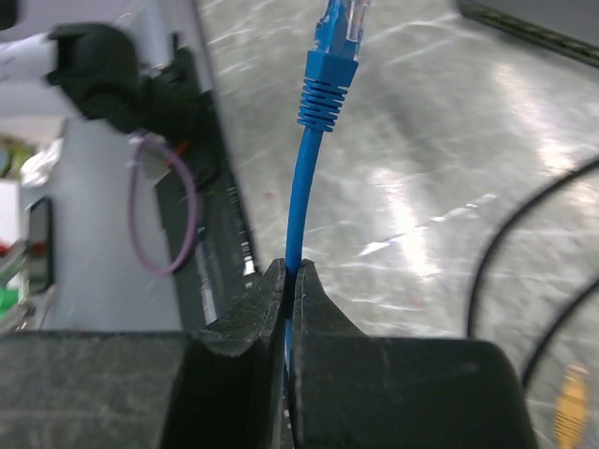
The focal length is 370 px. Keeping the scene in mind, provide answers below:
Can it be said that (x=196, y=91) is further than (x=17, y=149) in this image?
No

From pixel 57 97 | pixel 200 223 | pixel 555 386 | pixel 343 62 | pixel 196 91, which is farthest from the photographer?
pixel 196 91

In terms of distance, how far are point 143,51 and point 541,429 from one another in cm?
64.0

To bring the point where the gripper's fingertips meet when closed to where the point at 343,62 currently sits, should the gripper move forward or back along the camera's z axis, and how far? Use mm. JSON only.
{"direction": "back", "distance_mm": 46}

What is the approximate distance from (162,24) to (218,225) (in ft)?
1.114

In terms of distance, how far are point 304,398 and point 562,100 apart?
0.280 m

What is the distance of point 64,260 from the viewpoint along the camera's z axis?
1.994 feet

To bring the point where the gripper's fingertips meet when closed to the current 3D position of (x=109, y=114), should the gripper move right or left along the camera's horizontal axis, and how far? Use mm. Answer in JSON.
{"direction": "left", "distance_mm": 189}

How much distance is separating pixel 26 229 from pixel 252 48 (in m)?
0.598

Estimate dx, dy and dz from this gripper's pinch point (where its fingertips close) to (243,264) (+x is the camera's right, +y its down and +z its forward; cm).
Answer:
(-5.8, 2.4, 22.5)

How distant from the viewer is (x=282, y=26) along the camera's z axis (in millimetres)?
394

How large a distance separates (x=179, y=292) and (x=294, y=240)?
336mm

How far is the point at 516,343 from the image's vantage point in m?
0.232

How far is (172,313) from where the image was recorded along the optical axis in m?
0.426

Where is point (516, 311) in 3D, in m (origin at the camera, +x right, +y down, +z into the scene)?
(0.134, 0.057, 0.234)

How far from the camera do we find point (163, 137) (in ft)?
1.412

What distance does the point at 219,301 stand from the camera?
1.263ft

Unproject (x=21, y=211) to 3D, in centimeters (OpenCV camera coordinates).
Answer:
(-59.5, -2.2, 75.9)

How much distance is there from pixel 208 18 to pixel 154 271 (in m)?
0.333

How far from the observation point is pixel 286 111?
37.2 centimetres

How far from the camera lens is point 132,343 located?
0.111 feet

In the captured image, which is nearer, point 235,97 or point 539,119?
point 539,119

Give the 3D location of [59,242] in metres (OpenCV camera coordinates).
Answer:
(-0.424, 0.035, 0.626)

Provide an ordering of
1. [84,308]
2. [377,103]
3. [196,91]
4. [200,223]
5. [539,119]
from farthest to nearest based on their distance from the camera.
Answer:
[84,308], [196,91], [200,223], [377,103], [539,119]

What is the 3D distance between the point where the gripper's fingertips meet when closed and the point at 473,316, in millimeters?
159

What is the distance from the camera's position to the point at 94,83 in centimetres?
32.9

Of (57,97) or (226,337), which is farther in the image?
(57,97)
